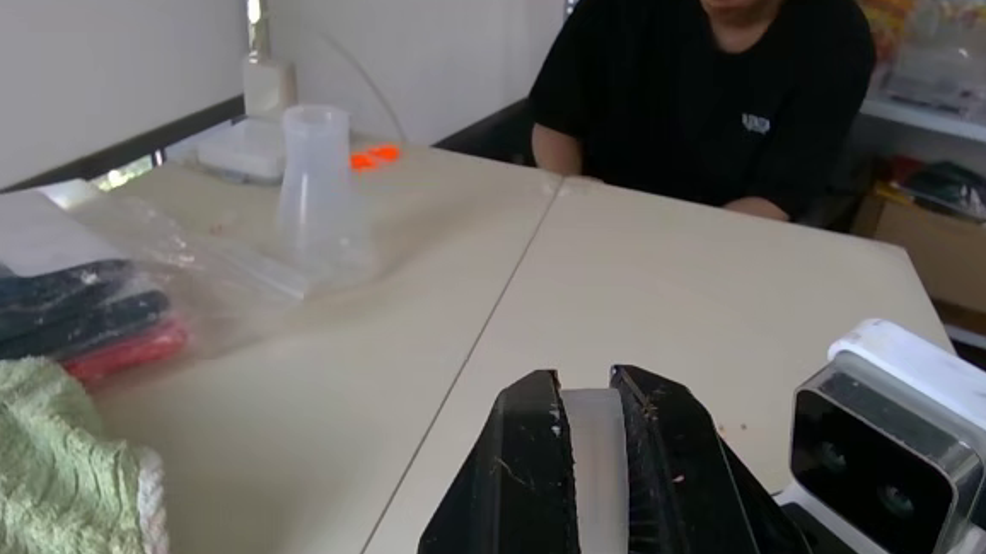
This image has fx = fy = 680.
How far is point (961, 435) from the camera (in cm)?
14.0
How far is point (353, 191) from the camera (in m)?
0.536
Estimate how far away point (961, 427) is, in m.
0.141
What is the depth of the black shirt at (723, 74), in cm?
97.9
